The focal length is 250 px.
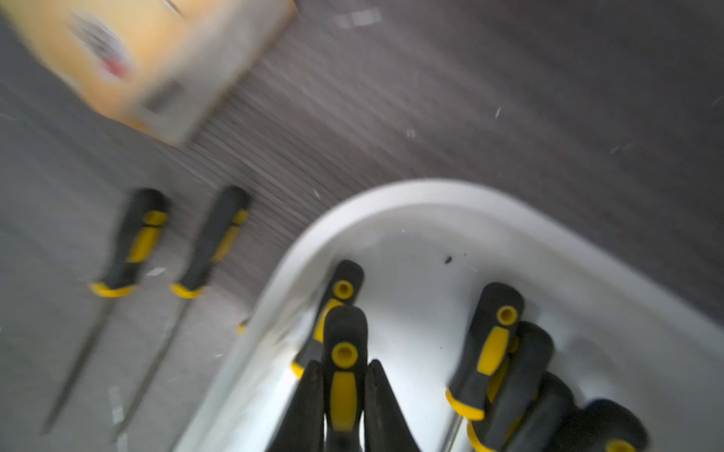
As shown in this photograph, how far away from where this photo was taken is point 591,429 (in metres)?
0.098

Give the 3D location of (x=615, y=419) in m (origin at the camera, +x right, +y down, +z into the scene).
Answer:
(0.100, 0.067, 0.094)

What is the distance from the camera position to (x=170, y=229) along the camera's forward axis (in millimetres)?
146

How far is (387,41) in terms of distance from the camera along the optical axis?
0.127m

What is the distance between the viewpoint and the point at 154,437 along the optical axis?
0.155m

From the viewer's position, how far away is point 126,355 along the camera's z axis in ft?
0.507

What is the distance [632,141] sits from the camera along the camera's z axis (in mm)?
117

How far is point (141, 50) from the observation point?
3.81 inches

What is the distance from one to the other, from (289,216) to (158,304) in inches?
3.70

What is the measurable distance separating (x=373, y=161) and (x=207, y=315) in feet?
0.408

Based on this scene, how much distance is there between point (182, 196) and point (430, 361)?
0.518 feet

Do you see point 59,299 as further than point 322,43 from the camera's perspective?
Yes

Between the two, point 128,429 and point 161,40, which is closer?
point 161,40

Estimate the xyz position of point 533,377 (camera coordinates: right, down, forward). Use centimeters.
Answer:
(7.8, 5.9, 10.7)

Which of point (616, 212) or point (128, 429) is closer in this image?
point (616, 212)

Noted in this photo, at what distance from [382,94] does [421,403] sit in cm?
14.9

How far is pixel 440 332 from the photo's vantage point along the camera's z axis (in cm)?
12.7

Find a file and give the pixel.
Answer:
[345,332]
